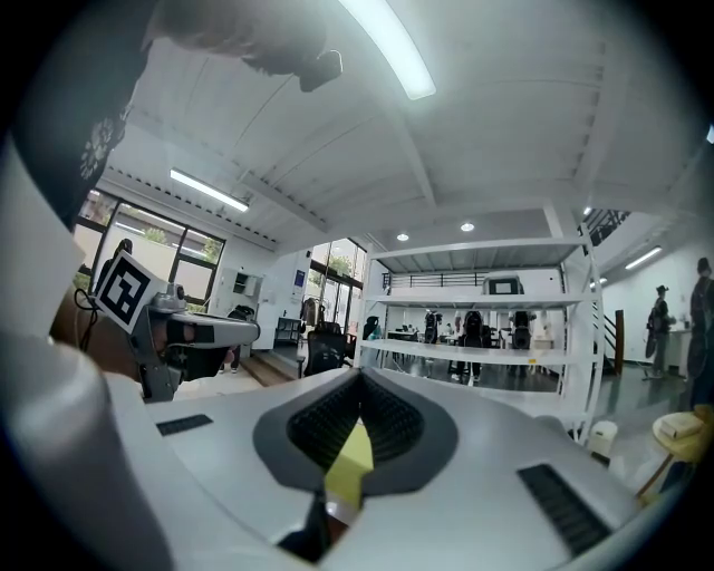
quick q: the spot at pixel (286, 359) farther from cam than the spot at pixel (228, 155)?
Yes.
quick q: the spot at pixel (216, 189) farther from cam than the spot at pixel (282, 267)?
No.
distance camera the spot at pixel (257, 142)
1.34 metres.
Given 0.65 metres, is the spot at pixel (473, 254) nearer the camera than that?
No.
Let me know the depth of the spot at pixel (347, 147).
1.46 metres.
